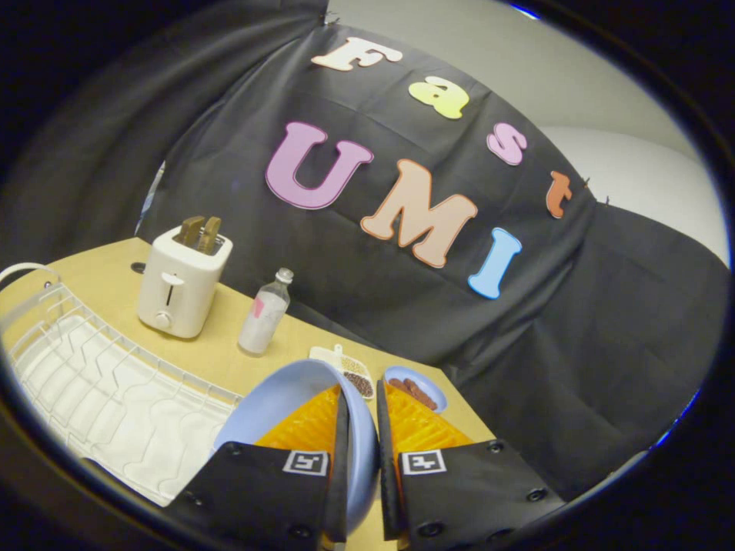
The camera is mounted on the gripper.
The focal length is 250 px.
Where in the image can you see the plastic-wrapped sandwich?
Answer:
I can't see the plastic-wrapped sandwich here.
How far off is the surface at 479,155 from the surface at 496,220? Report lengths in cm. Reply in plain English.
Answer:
Between the surface at 496,220 and the surface at 479,155, the distance is 32.1 cm.
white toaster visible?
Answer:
Yes.
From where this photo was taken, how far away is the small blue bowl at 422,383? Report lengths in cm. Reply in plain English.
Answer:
In this image, the depth of the small blue bowl at 422,383 is roughly 63.9 cm.
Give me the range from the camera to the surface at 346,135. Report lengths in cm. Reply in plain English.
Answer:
The camera's distance to the surface at 346,135 comes out to 74.1 cm.
